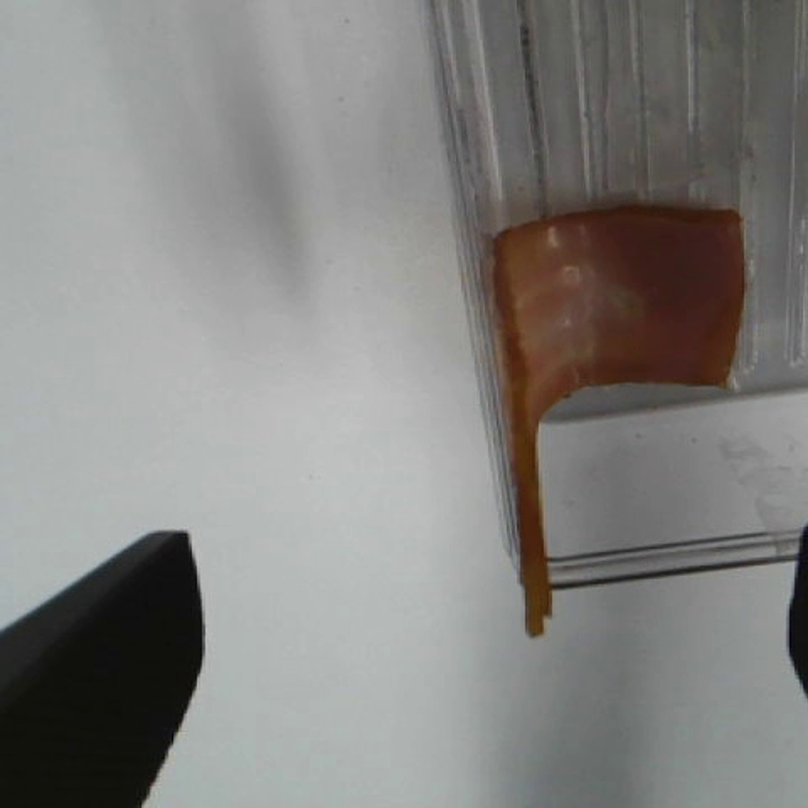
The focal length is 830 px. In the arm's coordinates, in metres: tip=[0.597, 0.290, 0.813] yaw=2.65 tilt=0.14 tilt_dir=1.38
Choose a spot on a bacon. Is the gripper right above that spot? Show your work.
Bacon: at (620, 295)
Spot straight below the gripper: (476, 334)
Offset right in the image ≈ 0.031 m
Offset up in the image ≈ 0.013 m
Image right, in the arm's axes = (cos(yaw), sin(yaw)) = (cos(2.65), sin(2.65)) = (-0.882, 0.472)
Image up, in the arm's axes = (-sin(yaw), cos(yaw)) = (-0.472, -0.882)
Move = offset right × image right + offset up × image up = 0.031 × (-0.882, 0.472) + 0.013 × (-0.472, -0.882) = (-0.033, 0.003) m
Goal = tip + move = (0.597, 0.290) + (-0.033, 0.003) = (0.564, 0.293) m
Length of the move = √((-0.033)² + 0.003²) = 0.033 m
Lined up (within 0.02 m)? 0.033 ≥ 0.02, so no
